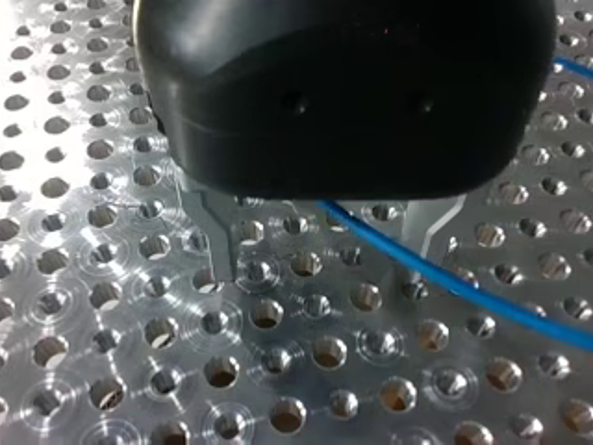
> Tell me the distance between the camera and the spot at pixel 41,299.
Maybe 6.1 inches.
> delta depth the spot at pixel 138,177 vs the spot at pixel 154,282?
The spot at pixel 138,177 is farther by 0.9 inches.
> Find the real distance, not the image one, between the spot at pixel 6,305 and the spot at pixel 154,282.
Approximately 1.6 inches.
